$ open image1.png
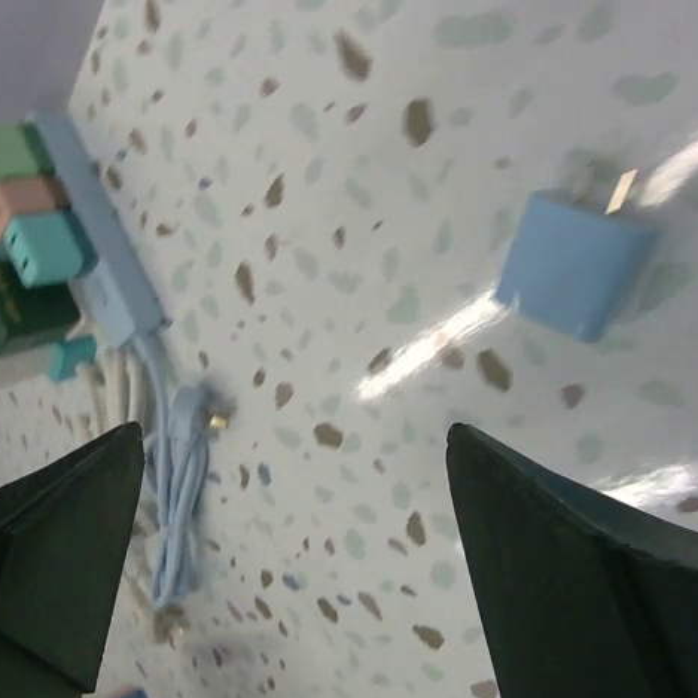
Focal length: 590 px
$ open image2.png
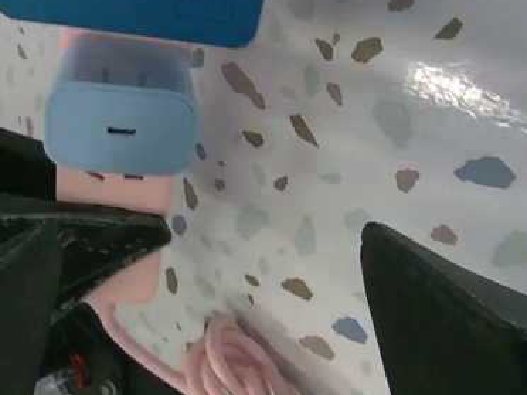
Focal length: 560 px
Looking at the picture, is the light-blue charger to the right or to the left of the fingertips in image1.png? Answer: right
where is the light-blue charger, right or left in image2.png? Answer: left
